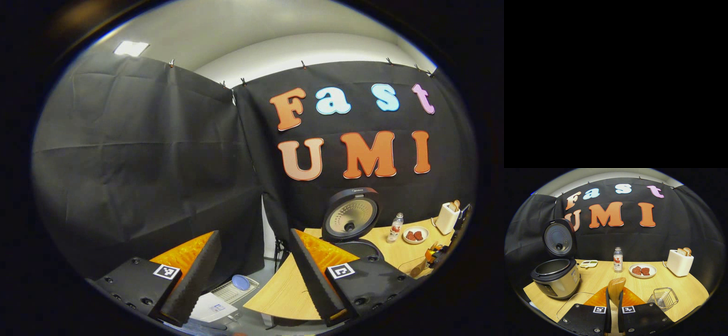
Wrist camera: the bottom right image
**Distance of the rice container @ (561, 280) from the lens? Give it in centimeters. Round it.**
Around 20 cm.

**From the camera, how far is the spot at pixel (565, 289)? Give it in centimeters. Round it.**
It's roughly 21 cm from the lens.

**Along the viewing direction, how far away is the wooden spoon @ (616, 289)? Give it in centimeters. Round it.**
I'd estimate 11 cm.

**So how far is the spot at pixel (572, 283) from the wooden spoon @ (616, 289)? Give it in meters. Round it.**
They're about 0.26 m apart.

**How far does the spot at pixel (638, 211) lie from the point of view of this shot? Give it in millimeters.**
It's 601 mm away.

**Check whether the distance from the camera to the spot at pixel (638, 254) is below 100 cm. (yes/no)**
Yes

